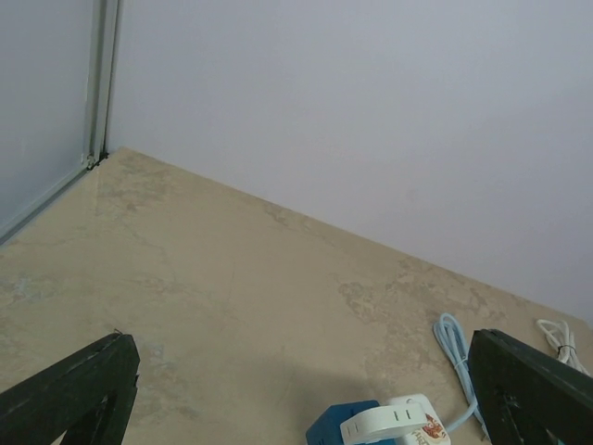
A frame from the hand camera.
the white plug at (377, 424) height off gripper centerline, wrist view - 19.1 centimetres down
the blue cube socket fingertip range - 29.0 centimetres
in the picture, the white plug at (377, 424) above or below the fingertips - Below
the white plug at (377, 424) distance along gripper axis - 11.5 centimetres
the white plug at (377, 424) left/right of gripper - Right
